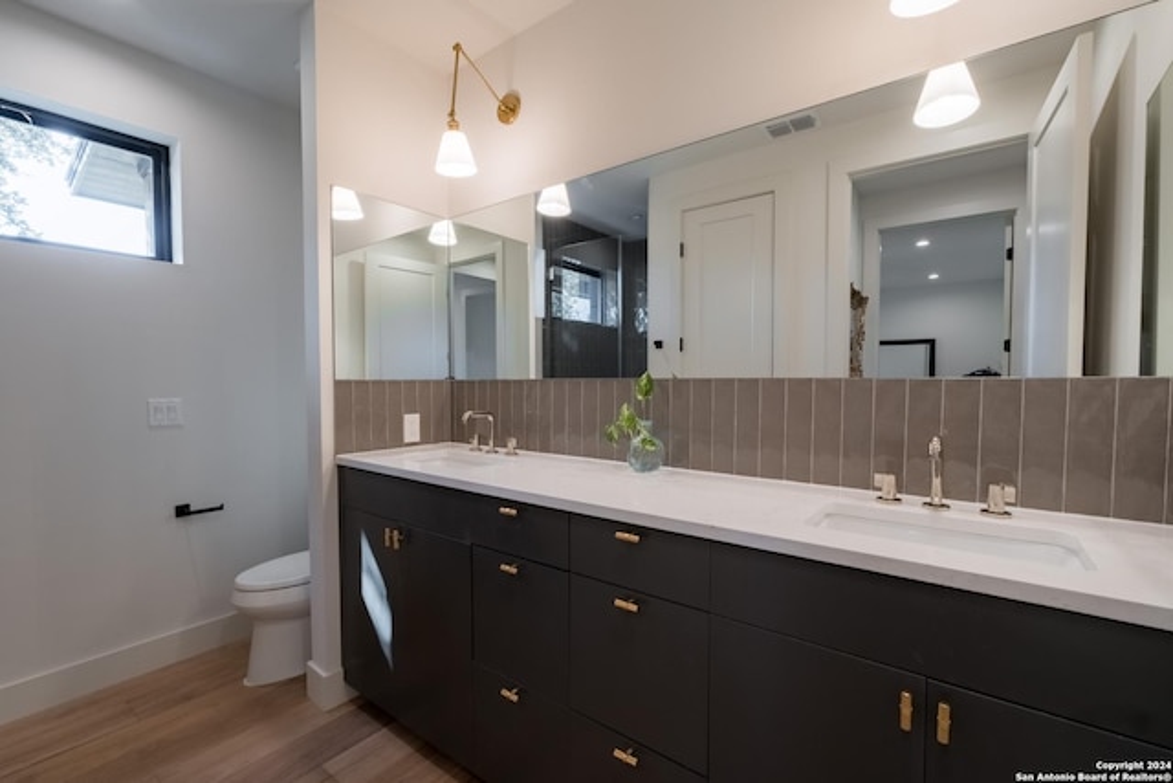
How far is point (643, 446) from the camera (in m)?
1.694
